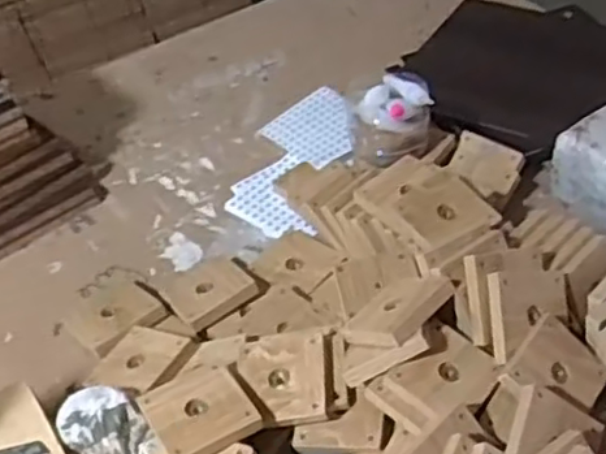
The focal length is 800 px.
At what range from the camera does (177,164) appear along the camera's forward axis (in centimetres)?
108.1

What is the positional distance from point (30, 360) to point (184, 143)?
380mm

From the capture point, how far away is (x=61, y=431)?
70.5 cm

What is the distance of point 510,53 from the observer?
119.1cm

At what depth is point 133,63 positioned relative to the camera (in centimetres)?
124.1

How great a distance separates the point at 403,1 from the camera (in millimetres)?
1344

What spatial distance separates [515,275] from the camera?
2.375 ft

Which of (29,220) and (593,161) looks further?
(29,220)

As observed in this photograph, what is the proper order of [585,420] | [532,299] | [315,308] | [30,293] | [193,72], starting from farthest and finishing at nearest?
[193,72]
[30,293]
[315,308]
[532,299]
[585,420]

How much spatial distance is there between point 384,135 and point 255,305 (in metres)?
0.243

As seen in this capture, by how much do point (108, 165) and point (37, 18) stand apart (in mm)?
1009

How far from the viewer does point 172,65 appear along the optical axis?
1.235 meters

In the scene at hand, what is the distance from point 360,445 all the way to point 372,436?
0.044 ft

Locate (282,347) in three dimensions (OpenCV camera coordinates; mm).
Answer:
(-18, 114, 748)

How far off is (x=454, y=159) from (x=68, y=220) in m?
0.469

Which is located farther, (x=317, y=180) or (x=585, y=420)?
(x=317, y=180)

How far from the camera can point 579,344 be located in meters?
0.705

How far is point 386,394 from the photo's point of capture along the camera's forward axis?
27.31 inches

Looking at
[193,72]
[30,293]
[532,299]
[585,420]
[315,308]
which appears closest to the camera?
[585,420]

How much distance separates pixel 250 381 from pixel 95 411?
0.135 m

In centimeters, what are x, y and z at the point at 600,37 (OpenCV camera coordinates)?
(43.4, -27.4, 117.3)

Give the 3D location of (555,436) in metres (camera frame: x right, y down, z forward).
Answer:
(0.210, 0.173, 0.629)

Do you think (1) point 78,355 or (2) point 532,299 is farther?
(1) point 78,355
